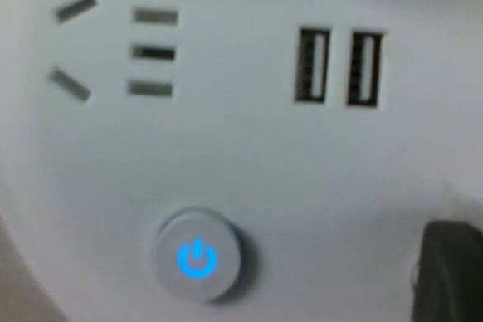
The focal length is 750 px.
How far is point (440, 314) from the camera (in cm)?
10.8
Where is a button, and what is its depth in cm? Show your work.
Position in the image: (199, 248)
Edges: (197, 209), (197, 301)
Apparent size = 301 - 209 = 92 px
True size ≈ 1.6 cm
Distance = focal length * true size / apparent size = 750 * 1.6 / 92 = 13.0 cm
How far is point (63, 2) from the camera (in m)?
0.131
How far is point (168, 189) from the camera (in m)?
0.130
